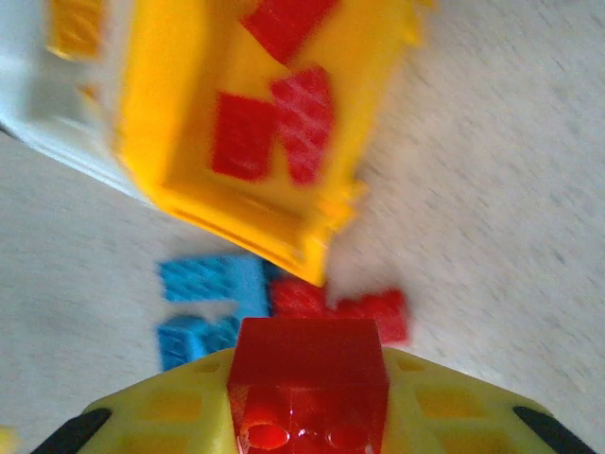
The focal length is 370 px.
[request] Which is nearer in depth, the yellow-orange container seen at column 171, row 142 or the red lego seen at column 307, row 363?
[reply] Pretty sure it's the red lego.
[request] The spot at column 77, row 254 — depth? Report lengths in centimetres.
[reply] It's roughly 32.1 cm from the lens.
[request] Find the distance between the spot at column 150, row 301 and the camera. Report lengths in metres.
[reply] Looks like 0.303 m.
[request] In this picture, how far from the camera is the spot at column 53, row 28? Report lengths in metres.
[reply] About 0.215 m from the camera.
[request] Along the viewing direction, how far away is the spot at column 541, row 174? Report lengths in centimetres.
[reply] Estimated at 19.3 cm.
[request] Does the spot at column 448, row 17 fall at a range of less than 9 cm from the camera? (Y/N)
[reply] N
